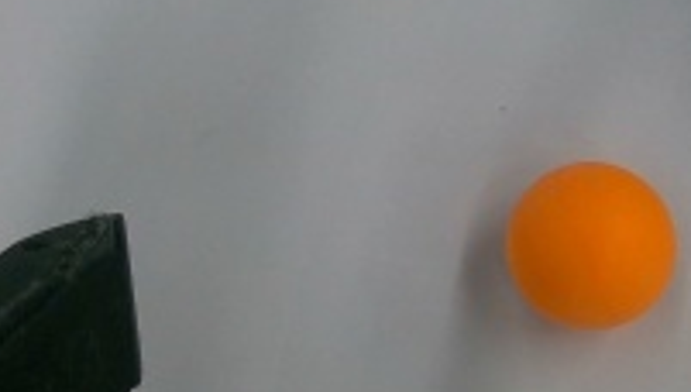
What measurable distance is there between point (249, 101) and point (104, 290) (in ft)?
0.477

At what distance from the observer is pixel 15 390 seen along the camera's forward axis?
0.222ft

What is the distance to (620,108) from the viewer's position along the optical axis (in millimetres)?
202

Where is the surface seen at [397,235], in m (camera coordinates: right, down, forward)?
(0.015, 0.011, 0.203)

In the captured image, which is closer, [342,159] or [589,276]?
[589,276]

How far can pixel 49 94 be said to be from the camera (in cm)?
23.3

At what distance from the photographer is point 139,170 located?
8.68 inches

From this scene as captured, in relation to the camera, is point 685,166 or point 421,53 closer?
point 685,166

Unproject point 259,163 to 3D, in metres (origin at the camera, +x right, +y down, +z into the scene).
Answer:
(-0.024, -0.009, 0.215)

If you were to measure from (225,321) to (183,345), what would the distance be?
0.012 meters

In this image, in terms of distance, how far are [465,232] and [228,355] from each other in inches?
2.79

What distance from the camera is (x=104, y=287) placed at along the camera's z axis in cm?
8.1

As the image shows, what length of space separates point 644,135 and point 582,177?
0.048m

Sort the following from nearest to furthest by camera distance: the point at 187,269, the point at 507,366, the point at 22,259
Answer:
the point at 22,259 < the point at 507,366 < the point at 187,269

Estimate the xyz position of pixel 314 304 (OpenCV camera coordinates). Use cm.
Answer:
(-0.8, 2.9, 20.1)

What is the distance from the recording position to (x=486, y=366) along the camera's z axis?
189 millimetres

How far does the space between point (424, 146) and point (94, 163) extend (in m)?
0.096

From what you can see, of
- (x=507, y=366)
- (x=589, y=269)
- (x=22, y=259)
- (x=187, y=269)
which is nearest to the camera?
(x=22, y=259)

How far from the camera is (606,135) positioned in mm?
201

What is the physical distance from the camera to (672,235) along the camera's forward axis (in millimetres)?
161

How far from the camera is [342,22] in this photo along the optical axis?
0.224 m

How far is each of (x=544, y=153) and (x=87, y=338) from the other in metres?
0.151

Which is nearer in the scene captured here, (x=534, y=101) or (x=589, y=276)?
(x=589, y=276)
